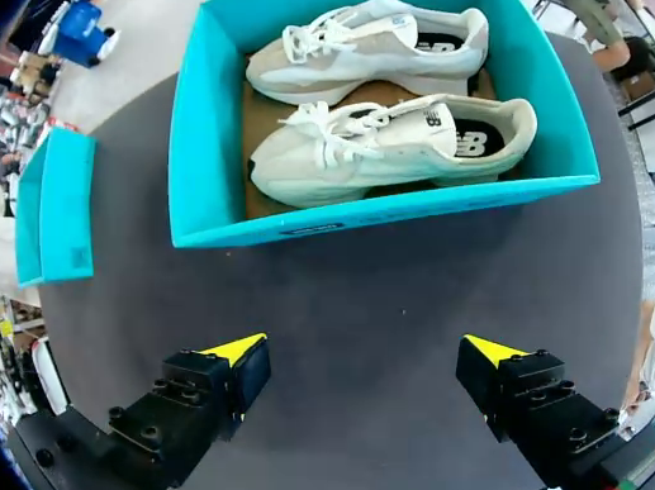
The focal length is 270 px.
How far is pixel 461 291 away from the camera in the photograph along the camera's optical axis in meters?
0.288

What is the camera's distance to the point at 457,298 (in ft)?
0.948

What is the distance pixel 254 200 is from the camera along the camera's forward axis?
1.072ft

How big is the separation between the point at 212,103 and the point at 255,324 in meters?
0.277

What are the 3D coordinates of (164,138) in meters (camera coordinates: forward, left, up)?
(0.359, 0.278, 0.172)

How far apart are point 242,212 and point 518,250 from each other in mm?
350

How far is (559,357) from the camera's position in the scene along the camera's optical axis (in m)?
0.259

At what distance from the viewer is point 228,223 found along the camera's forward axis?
279mm

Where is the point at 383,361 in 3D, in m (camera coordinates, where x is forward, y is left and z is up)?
(0.306, -0.066, -0.146)

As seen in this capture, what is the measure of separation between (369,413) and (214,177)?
35.0 centimetres

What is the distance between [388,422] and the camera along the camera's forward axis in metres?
0.306

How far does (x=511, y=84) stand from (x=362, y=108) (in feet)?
0.680

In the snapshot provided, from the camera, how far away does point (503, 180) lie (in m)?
0.272

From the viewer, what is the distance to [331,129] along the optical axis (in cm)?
22.2

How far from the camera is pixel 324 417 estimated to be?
1.053 feet

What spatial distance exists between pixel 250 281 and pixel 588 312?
50.1cm

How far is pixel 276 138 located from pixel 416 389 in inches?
13.54

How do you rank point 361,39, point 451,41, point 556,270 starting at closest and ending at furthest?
1. point 361,39
2. point 451,41
3. point 556,270

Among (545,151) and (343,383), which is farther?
(343,383)

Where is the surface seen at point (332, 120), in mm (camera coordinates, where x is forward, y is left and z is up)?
(220, -2, 110)

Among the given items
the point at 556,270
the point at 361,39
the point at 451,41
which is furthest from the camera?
the point at 556,270

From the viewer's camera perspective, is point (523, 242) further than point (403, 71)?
Yes

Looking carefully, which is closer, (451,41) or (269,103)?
(451,41)
